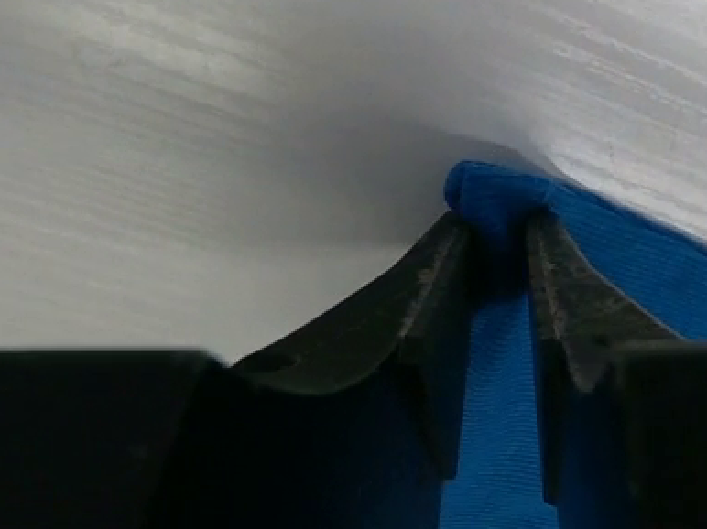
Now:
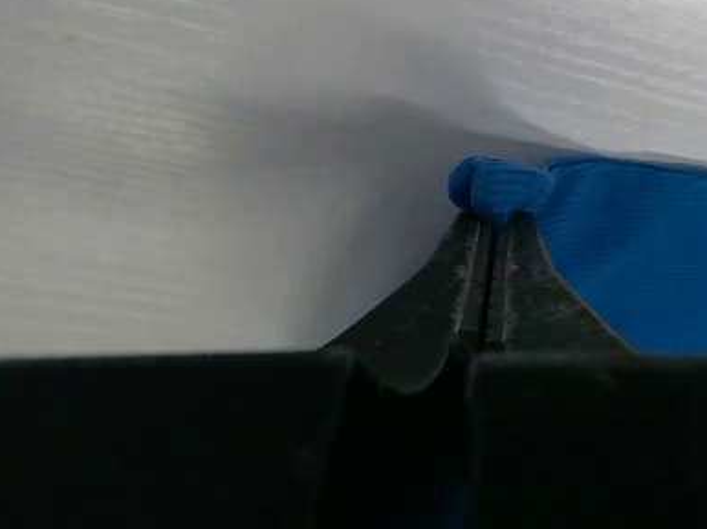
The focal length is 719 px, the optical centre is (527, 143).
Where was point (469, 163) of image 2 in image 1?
moved
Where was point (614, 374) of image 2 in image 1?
on the gripper
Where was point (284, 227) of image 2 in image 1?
[318, 287]
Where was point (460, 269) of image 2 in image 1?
on the gripper
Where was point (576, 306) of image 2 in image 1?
on the gripper
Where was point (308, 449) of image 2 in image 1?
on the gripper
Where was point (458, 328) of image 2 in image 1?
on the gripper
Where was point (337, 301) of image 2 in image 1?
hidden
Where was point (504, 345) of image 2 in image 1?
on the gripper
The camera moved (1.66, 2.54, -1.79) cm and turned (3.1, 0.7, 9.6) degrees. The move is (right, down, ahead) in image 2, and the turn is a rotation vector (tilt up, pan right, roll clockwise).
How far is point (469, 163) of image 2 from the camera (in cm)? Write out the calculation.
Same point in image 1: it moved, so can't triangulate
Depth: about 16.0 cm
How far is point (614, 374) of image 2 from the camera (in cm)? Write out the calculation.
Same point in image 1: it moves with the camera, so can't triangulate
Depth: about 3.3 cm
